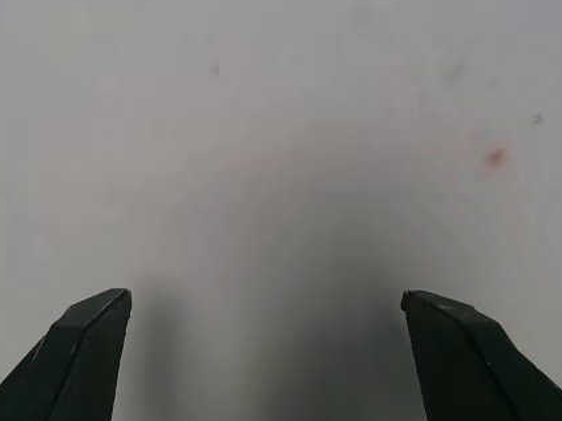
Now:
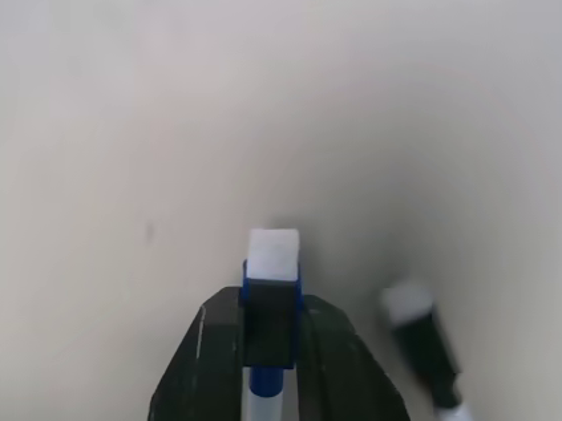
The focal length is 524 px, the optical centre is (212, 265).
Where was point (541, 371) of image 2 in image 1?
out of view
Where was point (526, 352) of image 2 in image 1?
out of view
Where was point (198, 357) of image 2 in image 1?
on the gripper
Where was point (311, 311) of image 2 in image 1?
on the gripper
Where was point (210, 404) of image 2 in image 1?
on the gripper
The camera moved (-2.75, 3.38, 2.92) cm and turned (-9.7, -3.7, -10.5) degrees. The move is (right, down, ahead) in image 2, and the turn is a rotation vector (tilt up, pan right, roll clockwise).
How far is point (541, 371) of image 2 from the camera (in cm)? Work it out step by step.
In image 1: out of view, so can't triangulate
Depth ≈ 15.4 cm
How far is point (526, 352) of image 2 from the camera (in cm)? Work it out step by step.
In image 1: out of view, so can't triangulate
Depth ≈ 15.2 cm
